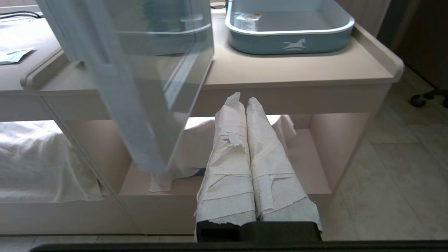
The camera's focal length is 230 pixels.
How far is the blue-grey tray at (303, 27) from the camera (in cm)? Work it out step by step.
True size ≈ 32.4 cm
Endpoints: (226, 27), (352, 27)
Size in the image = 352 - 226 = 126 px
Depth = focal length * true size / size in the image = 230 * 32.4 / 126 = 59.1 cm
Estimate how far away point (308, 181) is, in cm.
89.2
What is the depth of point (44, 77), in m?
0.57
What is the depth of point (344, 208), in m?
1.21
